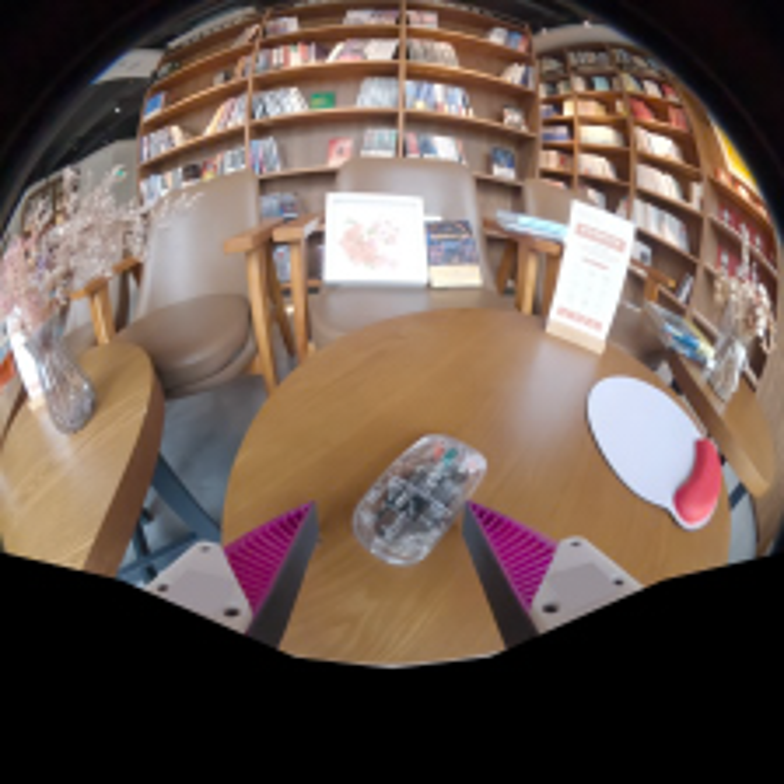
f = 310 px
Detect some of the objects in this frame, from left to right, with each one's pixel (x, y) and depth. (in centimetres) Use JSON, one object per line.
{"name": "brown leather chair", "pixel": [208, 299], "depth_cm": 78.9}
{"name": "book", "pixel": [337, 152], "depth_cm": 147.6}
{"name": "white framed picture", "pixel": [369, 239], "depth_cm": 81.3}
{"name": "brown leather chair", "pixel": [446, 187], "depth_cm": 83.2}
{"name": "book", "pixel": [453, 257], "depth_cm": 83.6}
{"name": "book", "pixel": [502, 162], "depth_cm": 148.3}
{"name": "brown leather chair", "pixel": [540, 197], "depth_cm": 84.0}
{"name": "white menu sign", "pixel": [596, 246], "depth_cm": 33.4}

